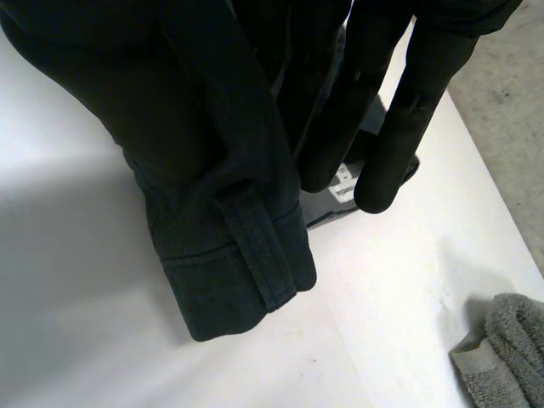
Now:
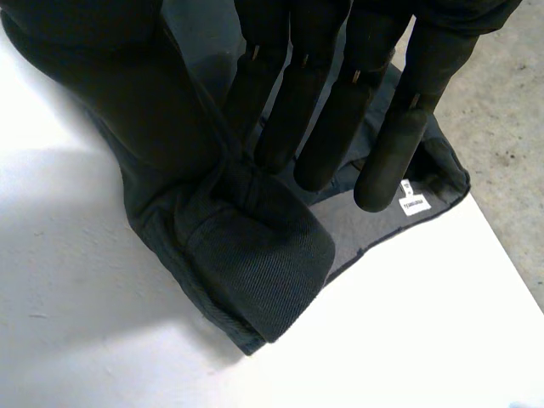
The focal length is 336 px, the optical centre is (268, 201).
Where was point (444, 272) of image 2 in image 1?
[433, 207]
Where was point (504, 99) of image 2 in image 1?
[505, 39]
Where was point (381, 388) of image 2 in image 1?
[383, 288]
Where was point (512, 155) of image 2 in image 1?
[506, 94]
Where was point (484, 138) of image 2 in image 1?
[483, 77]
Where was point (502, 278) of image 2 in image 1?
[484, 203]
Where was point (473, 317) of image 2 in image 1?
[452, 238]
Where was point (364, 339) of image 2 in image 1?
[372, 261]
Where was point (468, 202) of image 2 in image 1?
[463, 139]
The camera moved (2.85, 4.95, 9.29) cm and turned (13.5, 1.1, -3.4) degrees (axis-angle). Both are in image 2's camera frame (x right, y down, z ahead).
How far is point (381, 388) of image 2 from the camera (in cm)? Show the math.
Match in image 1: (383, 288)
Lens distortion: small
With the camera's turn undone = (383, 288) rotated by (-13.5, -1.1, 3.4) degrees = (378, 386)
Disparity in x = 378 - 381 = -3 px, too small to triangulate
Estimated depth ~ 17.3 cm
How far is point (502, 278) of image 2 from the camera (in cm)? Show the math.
Match in image 1: (484, 203)
Lens distortion: small
With the camera's turn undone = (484, 203) rotated by (-13.5, -1.1, 3.4) degrees = (479, 296)
Disparity in x = 479 - 502 = -23 px
Pixels from centre = 479 - 268 = 211 px
Depth = (focal length * move right - pixels from centre * move ahead) / disparity = (336 * 2.85 - 211 * 9.29) / (-23) = (957.6 - 1960.19) / (-23) = -1002.59 / (-23) = 43.6 cm
